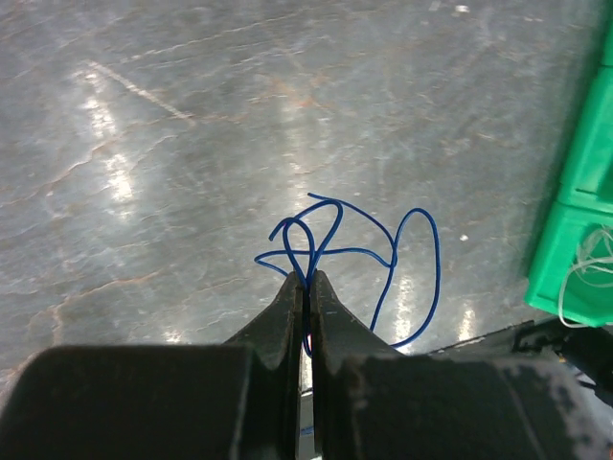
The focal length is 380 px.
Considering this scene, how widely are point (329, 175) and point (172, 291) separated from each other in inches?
6.13

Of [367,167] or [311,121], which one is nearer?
[311,121]

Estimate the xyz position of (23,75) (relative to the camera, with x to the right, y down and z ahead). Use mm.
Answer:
(-163, -88, 209)

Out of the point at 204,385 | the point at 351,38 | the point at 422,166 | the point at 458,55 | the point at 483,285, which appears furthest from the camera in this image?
the point at 483,285

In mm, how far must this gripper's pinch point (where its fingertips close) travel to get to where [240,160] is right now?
148

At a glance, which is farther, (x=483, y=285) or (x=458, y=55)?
(x=483, y=285)

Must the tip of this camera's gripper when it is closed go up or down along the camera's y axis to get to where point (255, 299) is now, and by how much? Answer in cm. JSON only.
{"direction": "down", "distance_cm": 4.0}

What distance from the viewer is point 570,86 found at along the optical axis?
1.100ft

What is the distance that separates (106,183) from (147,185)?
0.025 m

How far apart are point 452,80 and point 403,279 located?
187 millimetres

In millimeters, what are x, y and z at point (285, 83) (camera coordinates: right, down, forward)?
(-18, -101, 257)

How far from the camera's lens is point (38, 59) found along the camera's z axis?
0.209 meters

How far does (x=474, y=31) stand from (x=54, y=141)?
30.3 centimetres

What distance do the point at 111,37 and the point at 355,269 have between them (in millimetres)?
254

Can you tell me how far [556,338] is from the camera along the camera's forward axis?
49.7 cm

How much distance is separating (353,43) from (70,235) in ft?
0.773

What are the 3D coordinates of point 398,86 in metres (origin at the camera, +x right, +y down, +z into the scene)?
(0.065, -0.109, 0.283)

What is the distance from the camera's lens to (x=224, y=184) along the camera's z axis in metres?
0.274

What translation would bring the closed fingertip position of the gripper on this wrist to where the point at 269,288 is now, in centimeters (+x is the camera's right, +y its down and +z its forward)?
(-3.5, 3.1, 17.8)

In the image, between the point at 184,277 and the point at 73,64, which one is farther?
the point at 184,277

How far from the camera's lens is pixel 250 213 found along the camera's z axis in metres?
0.291

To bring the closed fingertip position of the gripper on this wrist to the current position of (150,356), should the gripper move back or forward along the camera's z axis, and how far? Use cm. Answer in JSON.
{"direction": "back", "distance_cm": 11.6}

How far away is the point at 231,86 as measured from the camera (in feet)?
0.809

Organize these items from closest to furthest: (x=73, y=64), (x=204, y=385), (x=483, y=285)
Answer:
(x=204, y=385), (x=73, y=64), (x=483, y=285)

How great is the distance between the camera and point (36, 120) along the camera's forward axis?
0.723 ft

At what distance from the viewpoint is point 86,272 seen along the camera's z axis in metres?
0.270

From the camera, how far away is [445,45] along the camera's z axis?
281 millimetres
